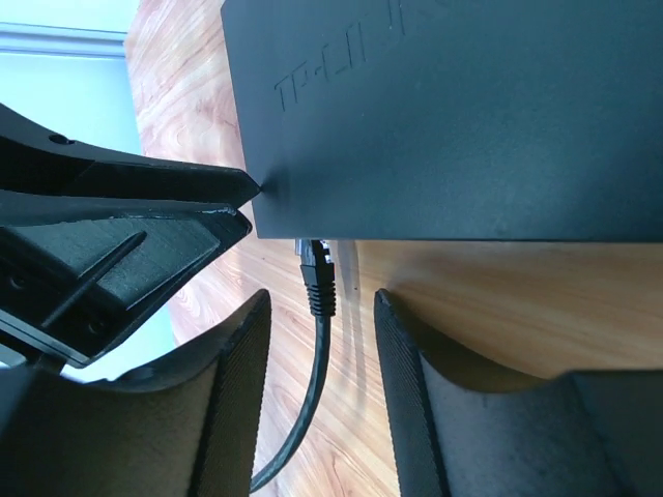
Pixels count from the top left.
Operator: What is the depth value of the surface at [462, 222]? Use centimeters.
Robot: about 8.1 cm
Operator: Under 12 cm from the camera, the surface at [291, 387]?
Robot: no
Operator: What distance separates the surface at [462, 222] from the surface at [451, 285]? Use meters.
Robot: about 0.043 m
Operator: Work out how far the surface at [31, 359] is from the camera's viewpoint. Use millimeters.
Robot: about 147 mm
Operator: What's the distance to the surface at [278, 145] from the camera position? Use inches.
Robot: about 5.6 in
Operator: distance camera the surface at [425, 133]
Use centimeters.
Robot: about 8.4 cm
